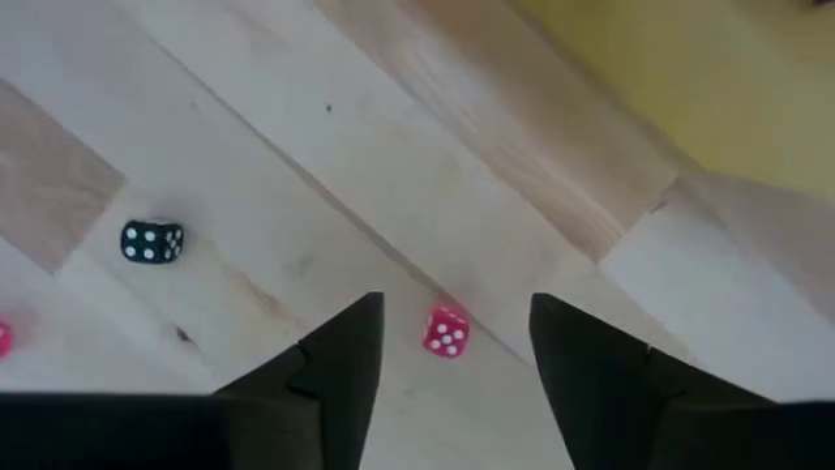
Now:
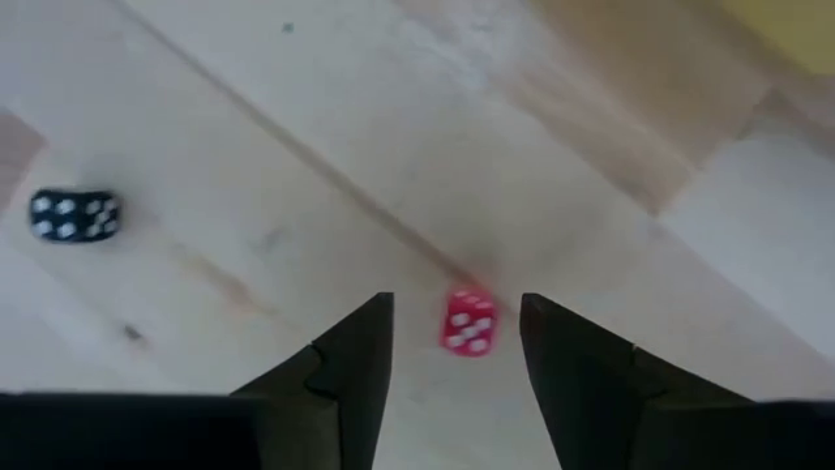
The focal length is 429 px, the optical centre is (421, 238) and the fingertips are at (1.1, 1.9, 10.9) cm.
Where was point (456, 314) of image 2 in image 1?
[437, 324]
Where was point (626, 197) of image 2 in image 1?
[574, 247]
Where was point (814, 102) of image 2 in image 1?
[709, 191]
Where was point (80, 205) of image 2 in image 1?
[160, 235]
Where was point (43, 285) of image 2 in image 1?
[115, 294]
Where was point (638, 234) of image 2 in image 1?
[583, 275]
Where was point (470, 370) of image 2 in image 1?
[449, 369]
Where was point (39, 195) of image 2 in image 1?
[128, 225]
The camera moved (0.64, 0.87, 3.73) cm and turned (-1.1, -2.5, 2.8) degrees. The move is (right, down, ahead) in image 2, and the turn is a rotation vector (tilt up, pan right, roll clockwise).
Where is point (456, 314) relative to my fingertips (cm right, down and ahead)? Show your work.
In image 1: (437, 324)
Lens distortion: small
With the camera's turn undone = (437, 324) rotated by (1.1, 2.5, -2.8) degrees = (460, 314)
Shift in x = 460 - 456 = 4 px, too small to triangulate
Estimated depth ≈ 12.2 cm
Right of the camera = (x - centre x) × depth / focal length = (456 - 421) × 12.2 / 429 = 1.0 cm
Down from the camera = (y - centre y) × depth / focal length = (314 - 238) × 12.2 / 429 = 2.2 cm
Offset = (right, down, depth) - fingertips = (1.0, 2.2, 12.2) - (1.1, 1.9, 10.9) = (-0.1, 0.3, 1.3) cm
If I closed now, would that point be between the fingertips? maybe
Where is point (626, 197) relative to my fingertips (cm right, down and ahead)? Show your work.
In image 1: (574, 247)
Lens distortion: small
With the camera's turn undone = (574, 247) rotated by (1.1, 2.5, -2.8) degrees = (595, 231)
Shift in y = 231 - 197 = 34 px
Pixels from centre = 231 - 238 = -7 px
Depth = (focal length × move down - pixels from centre × move ahead) / shift = (429 × 0.87 - (-7) × 3.73) / 34 = (373.23 - (-26.11)) / 34 = 399.34 / 34 = 11.7 cm
Right of the camera = (x - centre x) × depth / focal length = (626 - 421) × 11.7 / 429 = 5.6 cm
Down from the camera = (y - centre y) × depth / focal length = (197 - 238) × 11.7 / 429 = -1.1 cm
Offset = (right, down, depth) - fingertips = (5.6, -1.1, 11.7) - (1.1, 1.9, 10.9) = (4.5, -3.0, 0.8) cm
If I closed now, would that point be between the fingertips? no
